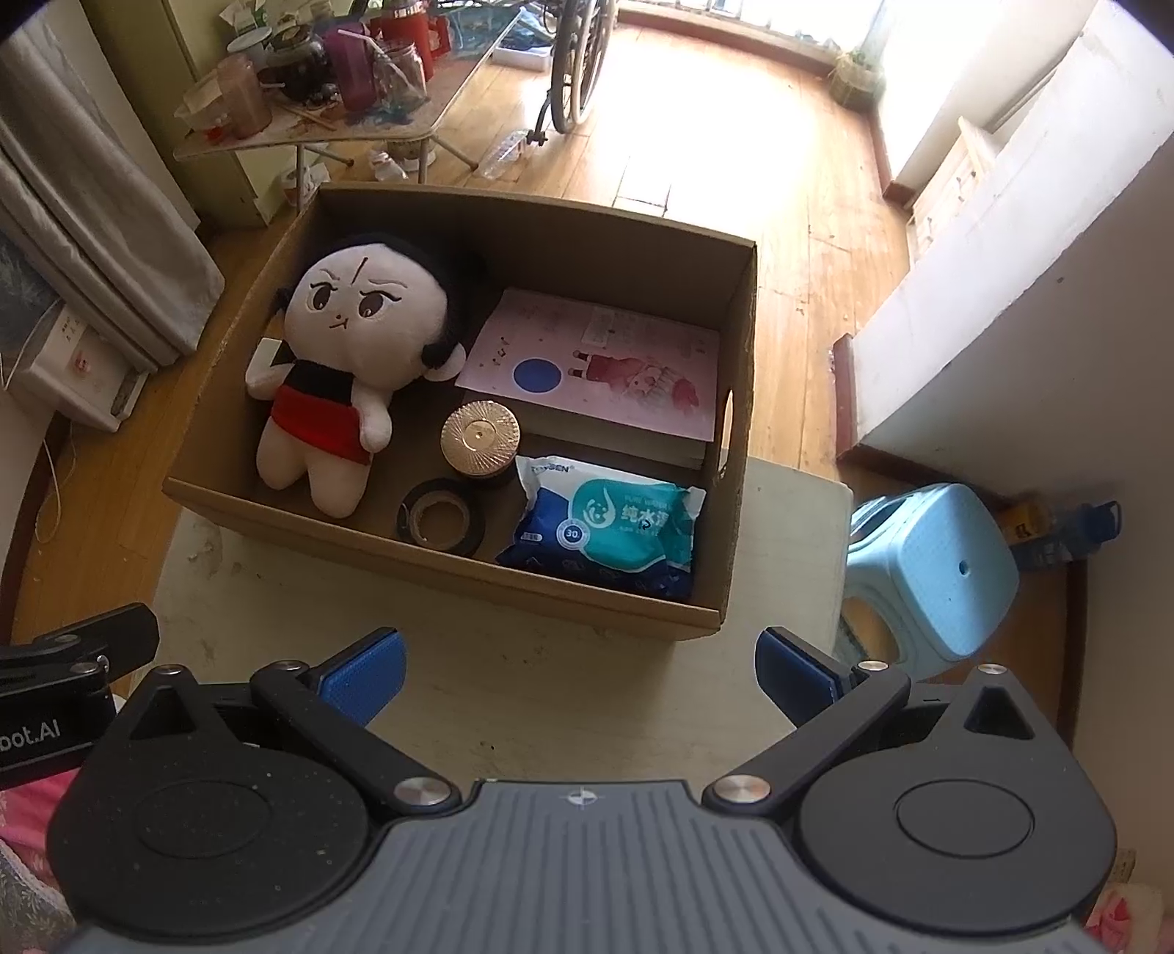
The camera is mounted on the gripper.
Work out how long the pink-covered book at 617,365 is. Give it in millimeters.
Answer: 187 millimeters.
How far off is the gold-lidded jar at 478,435 from whoever took this picture? Give it in millimeters.
Answer: 370 millimeters.
Please tell me whether the cardboard box at 621,260 or the plush doll at 376,312 is farther from the camera.
Answer: The cardboard box.
Which is the more faraway one, the blue wipes pack at 596,525 or the pink-covered book at 617,365?
Answer: The pink-covered book.
